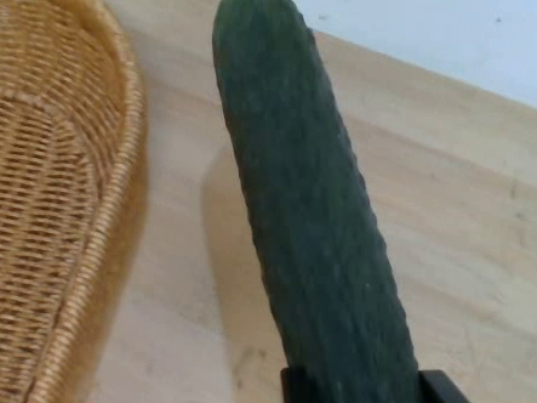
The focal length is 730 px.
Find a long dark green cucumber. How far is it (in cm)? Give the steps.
Location: (315, 247)
Endpoints: (261, 278), (384, 243)
Size in pixels = √((384 − 261)² + (278 − 243)²) = 128 px
Real size ≈ 3.3 cm
Depth = focal length × real size ÷ size in pixels = 730 × 3.3 ÷ 128 = 18.8 cm
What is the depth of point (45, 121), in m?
0.432
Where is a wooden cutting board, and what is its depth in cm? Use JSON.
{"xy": [523, 234], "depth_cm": 36.3}
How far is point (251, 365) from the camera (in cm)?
35.6
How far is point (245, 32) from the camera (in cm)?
21.0
